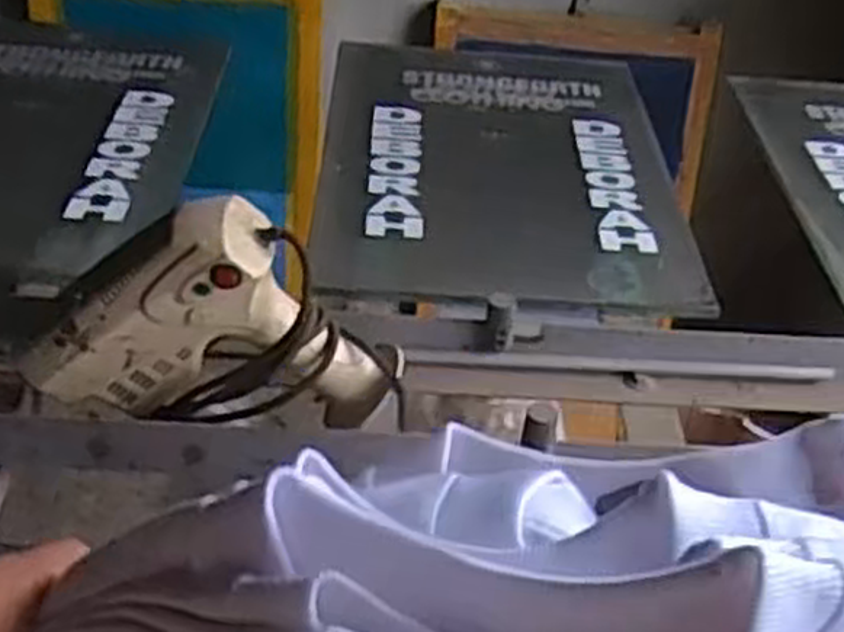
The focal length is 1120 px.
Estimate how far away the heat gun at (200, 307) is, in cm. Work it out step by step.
Opposite edges: (20, 370), (383, 370)
Physical span ≈ 28.6 cm
Span in the image = 383 - 20 = 363 px
Distance from the camera = focal length * physical span / span in the image = 1120 * 28.6 / 363 = 88.2 cm
